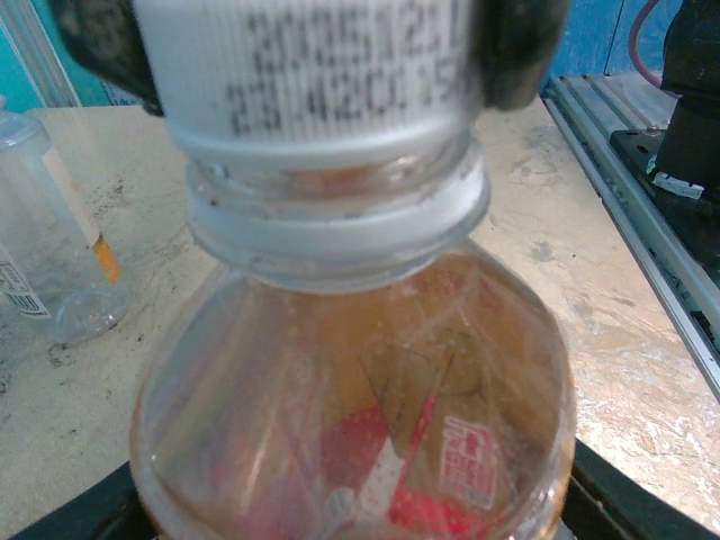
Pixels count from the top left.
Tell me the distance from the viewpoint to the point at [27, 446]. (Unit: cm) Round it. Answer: about 21 centimetres
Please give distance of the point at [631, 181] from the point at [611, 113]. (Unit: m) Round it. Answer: about 0.16 metres
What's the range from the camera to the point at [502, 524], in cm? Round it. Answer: about 4 centimetres
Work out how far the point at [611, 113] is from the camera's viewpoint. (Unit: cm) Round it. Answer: about 48 centimetres
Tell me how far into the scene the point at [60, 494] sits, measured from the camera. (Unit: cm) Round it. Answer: about 19 centimetres
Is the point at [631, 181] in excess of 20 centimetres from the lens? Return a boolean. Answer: true
